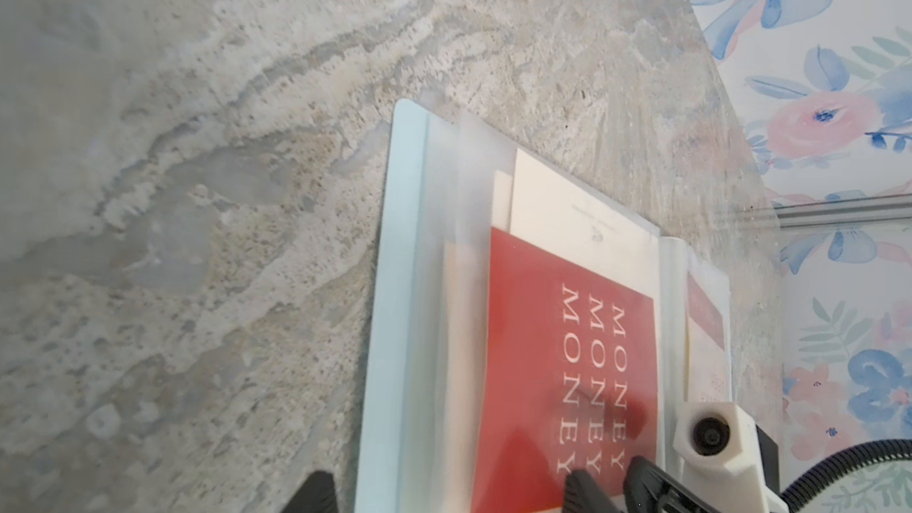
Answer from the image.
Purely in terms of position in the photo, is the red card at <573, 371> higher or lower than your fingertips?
In the photo, the red card at <573, 371> appears higher than the fingertips.
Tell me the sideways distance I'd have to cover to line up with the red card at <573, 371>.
The side-to-side move that centers the gripper on the red card at <573, 371> is 5.3 centimeters to the right.
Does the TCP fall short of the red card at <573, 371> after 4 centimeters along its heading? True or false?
true
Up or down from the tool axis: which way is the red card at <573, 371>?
In the gripper's frame, pointing straight at the red card at <573, 371> requires the gripper to move down.
